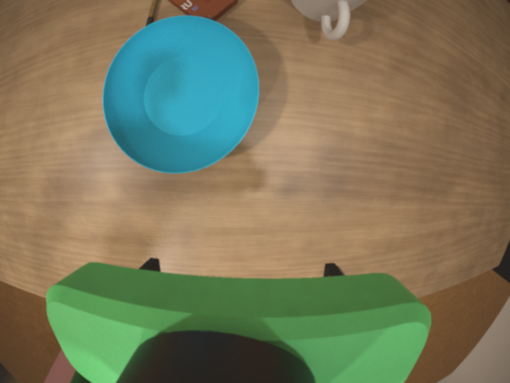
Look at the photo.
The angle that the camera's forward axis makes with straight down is 18 degrees.
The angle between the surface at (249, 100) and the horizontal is 49 degrees.
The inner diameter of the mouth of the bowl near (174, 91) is 14.3 cm.
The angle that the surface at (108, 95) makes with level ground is 57 degrees.
